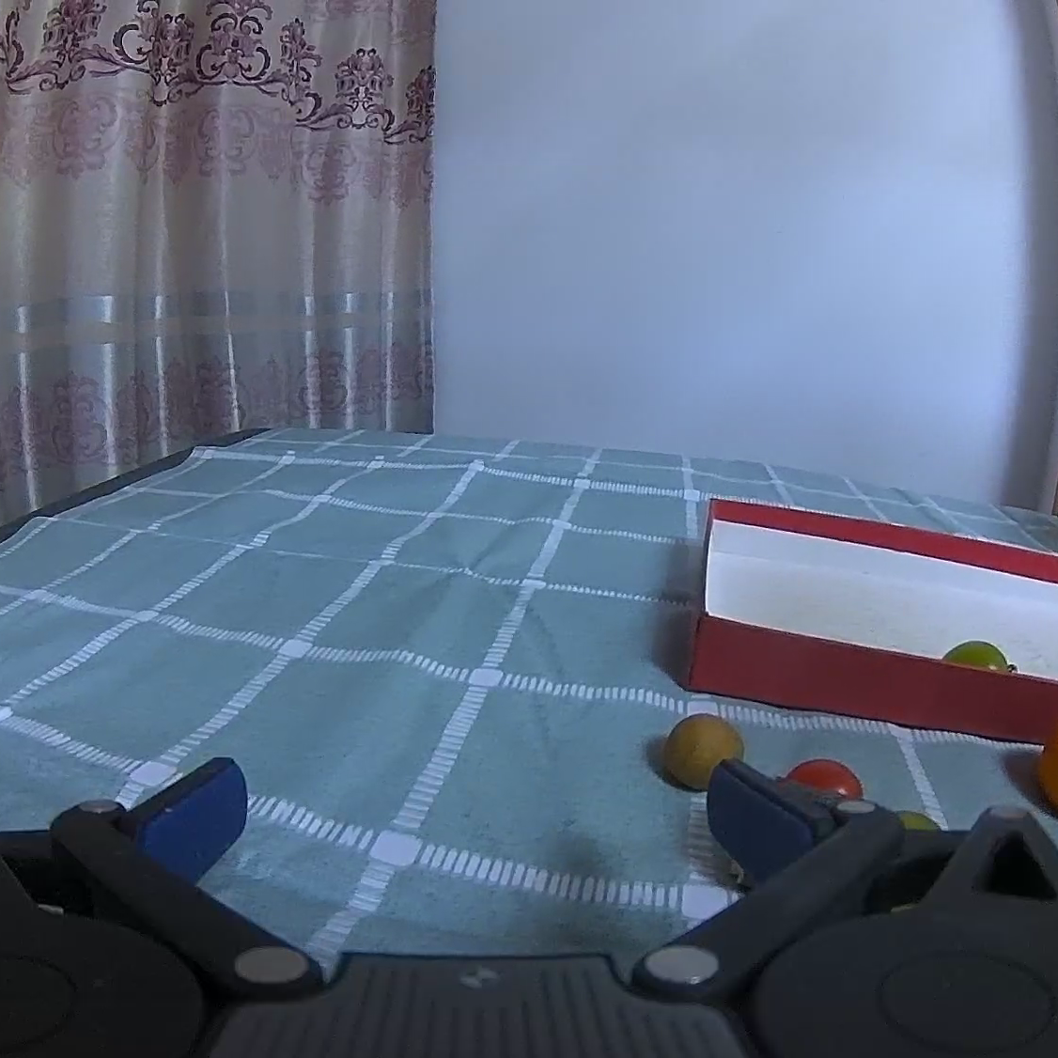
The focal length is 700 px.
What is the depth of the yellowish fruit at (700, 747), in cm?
23.6
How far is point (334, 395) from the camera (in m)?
1.285
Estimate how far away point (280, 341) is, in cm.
108.8
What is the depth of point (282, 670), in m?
0.290
